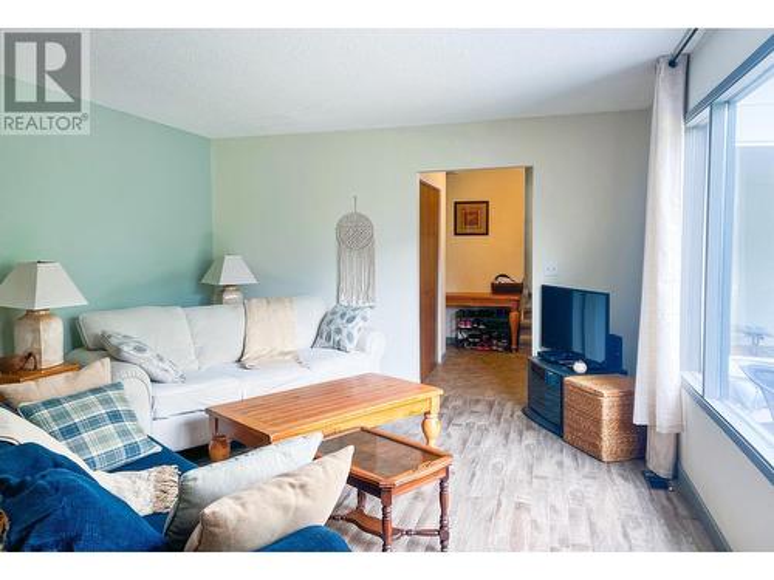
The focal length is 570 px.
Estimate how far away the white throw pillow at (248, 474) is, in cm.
141.3
